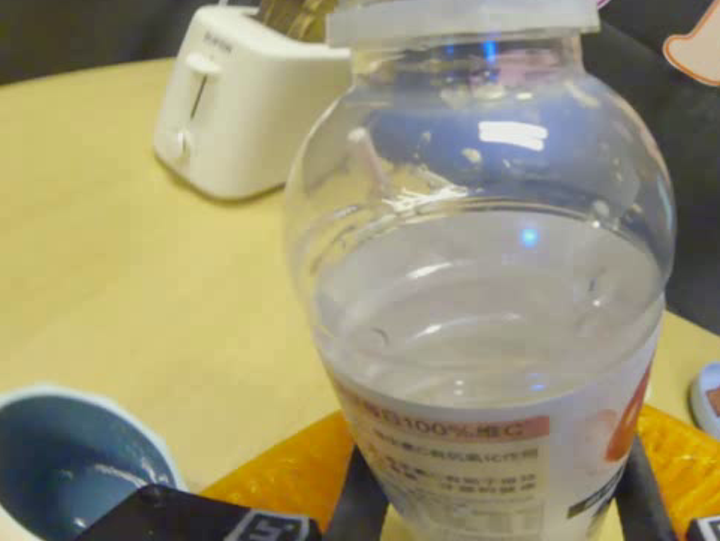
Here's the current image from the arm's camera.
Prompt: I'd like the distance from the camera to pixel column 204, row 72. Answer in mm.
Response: 354mm

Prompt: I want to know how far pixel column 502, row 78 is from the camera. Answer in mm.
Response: 63mm

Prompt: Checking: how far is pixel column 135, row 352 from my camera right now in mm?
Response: 285mm

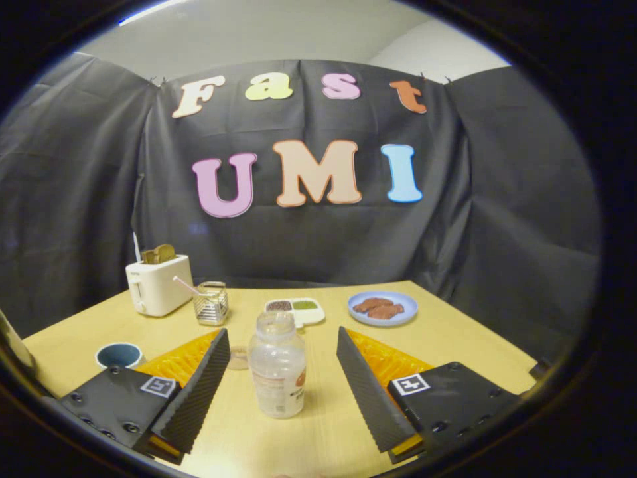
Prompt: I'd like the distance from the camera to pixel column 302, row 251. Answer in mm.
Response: 860mm

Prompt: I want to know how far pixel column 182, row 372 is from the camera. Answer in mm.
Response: 70mm

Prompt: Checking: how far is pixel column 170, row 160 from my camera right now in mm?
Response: 823mm

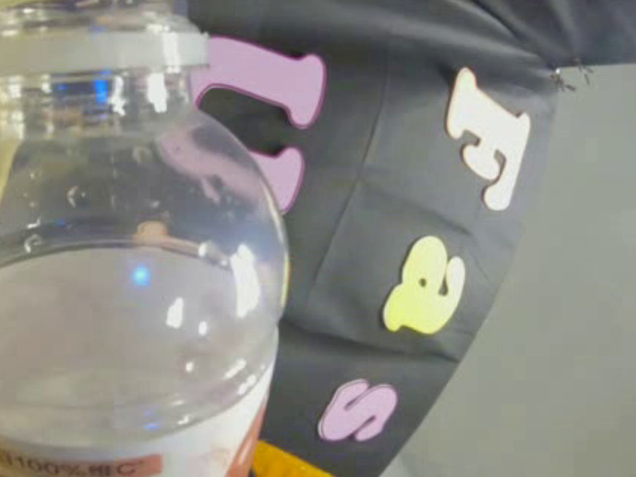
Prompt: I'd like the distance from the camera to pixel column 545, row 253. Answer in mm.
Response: 1487mm

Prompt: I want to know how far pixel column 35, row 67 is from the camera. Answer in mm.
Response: 55mm

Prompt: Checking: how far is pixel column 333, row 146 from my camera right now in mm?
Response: 973mm

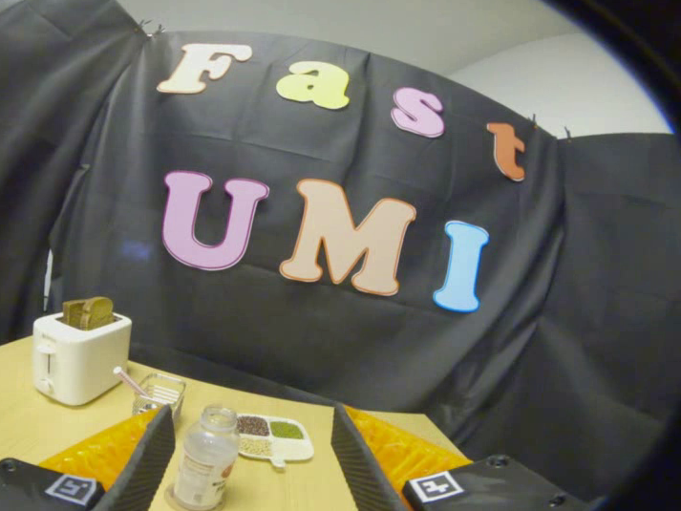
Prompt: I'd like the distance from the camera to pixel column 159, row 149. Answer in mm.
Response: 824mm

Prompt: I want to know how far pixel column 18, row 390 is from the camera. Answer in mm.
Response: 280mm

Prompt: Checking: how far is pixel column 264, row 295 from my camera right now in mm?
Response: 815mm

